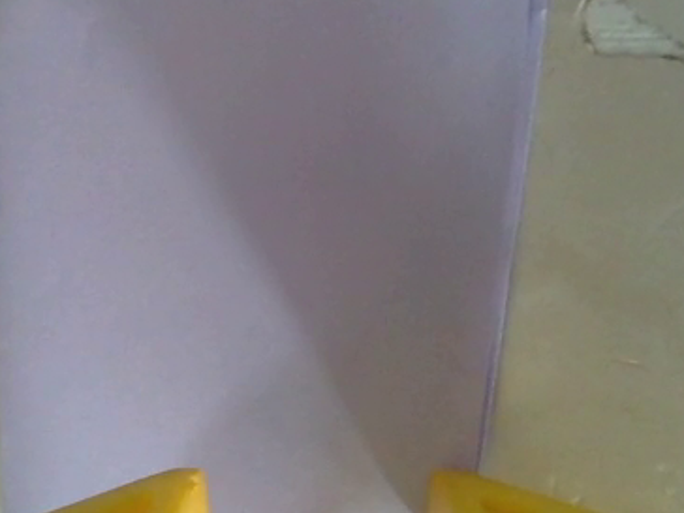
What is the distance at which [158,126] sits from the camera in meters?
0.109

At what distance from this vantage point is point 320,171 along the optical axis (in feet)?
0.317

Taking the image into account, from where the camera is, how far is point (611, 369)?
0.083m

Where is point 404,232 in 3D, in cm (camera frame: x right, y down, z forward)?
(0.8, -0.3, 9.2)

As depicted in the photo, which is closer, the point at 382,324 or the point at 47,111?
the point at 382,324

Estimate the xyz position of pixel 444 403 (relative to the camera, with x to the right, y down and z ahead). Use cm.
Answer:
(1.3, 1.9, 9.5)

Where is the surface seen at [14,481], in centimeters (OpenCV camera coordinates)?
(-6.9, 4.7, 15.4)

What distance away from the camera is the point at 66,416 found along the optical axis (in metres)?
0.138

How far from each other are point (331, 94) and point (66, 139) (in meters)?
0.052

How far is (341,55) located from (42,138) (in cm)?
6.1

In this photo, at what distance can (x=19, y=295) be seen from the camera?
13.7 cm

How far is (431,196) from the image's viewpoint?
8.9 cm

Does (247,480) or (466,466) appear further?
(247,480)

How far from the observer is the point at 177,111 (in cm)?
10.6

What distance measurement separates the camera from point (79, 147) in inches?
4.69

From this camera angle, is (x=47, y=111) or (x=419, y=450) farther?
(x=47, y=111)

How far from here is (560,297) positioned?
3.31 inches

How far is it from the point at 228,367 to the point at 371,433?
0.025m

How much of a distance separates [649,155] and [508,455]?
0.131 feet

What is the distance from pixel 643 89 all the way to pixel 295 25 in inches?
1.67
